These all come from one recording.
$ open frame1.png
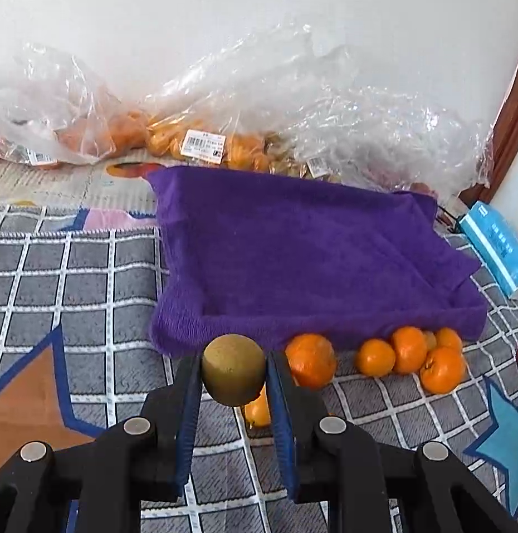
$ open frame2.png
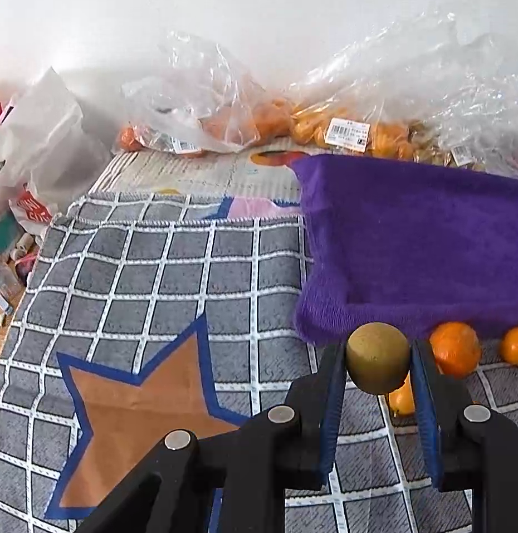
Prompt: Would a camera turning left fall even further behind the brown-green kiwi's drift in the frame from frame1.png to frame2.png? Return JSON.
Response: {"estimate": "yes"}

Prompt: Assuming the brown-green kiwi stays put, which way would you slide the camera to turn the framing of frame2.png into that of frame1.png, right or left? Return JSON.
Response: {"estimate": "right"}

